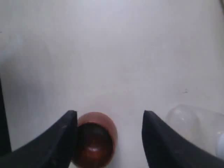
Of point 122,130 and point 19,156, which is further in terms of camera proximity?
point 122,130

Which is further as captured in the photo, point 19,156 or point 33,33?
point 33,33

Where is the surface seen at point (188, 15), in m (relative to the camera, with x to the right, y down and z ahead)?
(0.140, -0.111, 0.317)

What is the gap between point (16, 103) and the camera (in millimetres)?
319

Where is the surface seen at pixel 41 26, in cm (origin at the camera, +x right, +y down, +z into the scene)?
(-13.2, -9.5, 32.7)

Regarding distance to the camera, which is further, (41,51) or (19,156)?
(41,51)

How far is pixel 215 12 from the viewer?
315 millimetres

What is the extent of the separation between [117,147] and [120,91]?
0.101 meters

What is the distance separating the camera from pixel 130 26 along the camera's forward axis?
320 mm

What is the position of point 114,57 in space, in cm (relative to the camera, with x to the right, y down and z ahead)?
(0.6, -3.5, 31.8)

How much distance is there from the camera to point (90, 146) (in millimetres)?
299

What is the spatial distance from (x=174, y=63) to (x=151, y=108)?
9.1cm

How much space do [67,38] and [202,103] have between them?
0.270m

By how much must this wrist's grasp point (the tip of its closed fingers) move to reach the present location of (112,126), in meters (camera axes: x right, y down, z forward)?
(0.002, 0.050, 0.160)

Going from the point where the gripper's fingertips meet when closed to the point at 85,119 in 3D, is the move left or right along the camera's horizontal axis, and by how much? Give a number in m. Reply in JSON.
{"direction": "left", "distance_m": 0.041}

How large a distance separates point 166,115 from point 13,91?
0.281 metres

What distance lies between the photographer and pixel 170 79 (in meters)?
0.311

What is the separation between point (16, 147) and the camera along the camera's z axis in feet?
1.028

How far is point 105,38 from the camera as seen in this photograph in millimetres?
321

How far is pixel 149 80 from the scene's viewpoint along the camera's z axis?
313mm

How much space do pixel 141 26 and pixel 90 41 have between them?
9.9cm

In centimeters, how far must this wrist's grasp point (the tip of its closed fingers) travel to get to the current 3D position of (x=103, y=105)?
19.5

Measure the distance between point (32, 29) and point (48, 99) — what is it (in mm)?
136

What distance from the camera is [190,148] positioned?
0.075m

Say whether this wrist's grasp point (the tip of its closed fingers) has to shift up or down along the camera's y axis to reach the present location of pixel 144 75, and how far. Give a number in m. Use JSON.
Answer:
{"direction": "up", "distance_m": 0.035}
